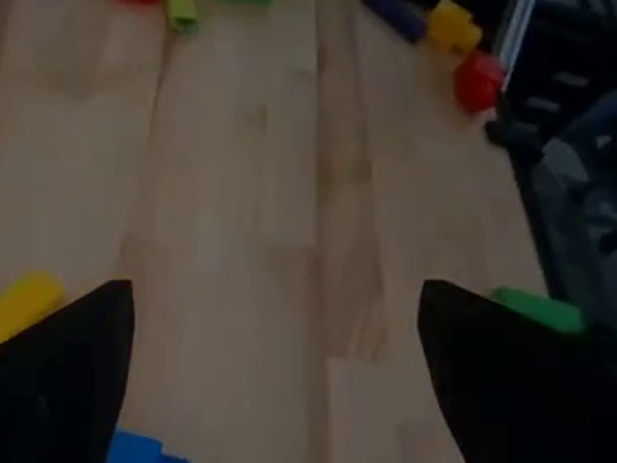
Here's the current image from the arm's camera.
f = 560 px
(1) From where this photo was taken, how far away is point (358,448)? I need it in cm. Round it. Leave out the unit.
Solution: 34
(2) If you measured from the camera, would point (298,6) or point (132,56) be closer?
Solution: point (132,56)
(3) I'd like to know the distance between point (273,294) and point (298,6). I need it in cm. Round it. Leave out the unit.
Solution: 33
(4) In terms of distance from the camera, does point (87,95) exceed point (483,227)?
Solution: No.
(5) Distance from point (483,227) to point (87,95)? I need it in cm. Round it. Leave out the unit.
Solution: 33
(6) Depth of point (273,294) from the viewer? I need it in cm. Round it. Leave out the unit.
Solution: 37
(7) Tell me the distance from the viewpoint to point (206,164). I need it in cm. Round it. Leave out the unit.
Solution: 41
